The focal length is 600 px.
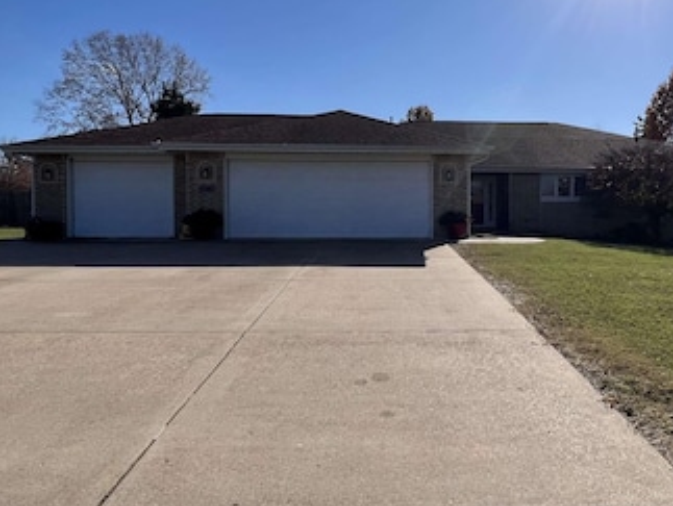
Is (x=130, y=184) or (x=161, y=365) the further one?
(x=130, y=184)

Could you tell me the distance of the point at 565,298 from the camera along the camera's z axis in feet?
26.2

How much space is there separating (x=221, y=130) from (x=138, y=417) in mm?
15186

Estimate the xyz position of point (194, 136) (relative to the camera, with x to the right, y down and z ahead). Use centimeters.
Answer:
(-397, -343, 1817)

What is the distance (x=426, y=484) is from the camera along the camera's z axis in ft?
10.7

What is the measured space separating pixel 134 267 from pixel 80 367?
22.3ft

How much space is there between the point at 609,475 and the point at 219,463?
7.18 feet

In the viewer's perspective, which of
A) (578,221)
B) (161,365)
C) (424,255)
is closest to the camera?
(161,365)

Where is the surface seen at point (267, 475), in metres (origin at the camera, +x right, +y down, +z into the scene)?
(-0.35, 1.21, 3.47)

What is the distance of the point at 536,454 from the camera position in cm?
352

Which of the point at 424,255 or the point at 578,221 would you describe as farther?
the point at 578,221

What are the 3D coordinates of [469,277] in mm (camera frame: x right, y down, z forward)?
(2358, 426, 10314)

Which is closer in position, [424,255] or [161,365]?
[161,365]

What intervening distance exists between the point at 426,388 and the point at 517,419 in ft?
2.86

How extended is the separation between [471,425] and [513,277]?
6455mm

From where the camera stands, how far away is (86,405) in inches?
187

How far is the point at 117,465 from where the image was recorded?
3.70 metres

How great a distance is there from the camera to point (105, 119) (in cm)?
4273

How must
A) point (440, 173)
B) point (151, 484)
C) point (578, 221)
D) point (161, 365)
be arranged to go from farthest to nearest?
point (578, 221)
point (440, 173)
point (161, 365)
point (151, 484)

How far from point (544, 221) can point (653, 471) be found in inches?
787

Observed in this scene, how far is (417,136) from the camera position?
16.9 m

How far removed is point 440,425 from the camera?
158 inches

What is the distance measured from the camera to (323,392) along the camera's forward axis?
4745mm
